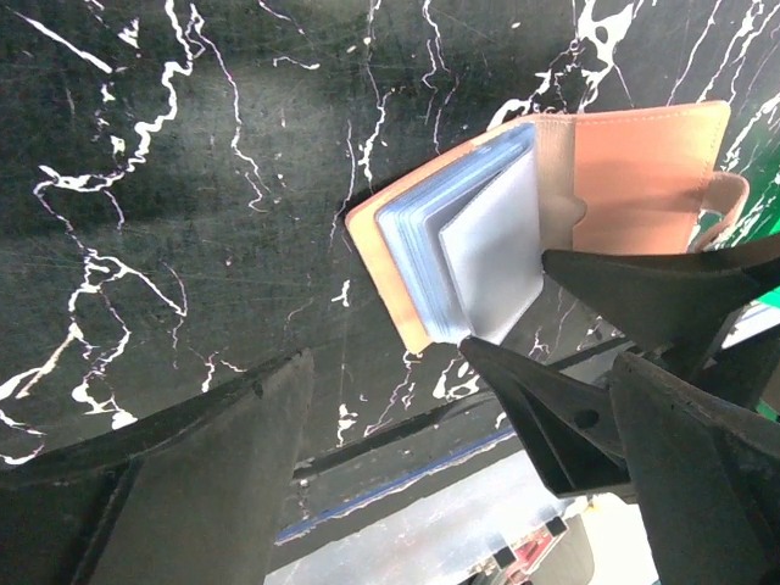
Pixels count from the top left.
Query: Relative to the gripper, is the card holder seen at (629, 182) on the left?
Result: Nope.
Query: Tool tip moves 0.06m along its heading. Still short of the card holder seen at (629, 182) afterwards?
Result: Yep.
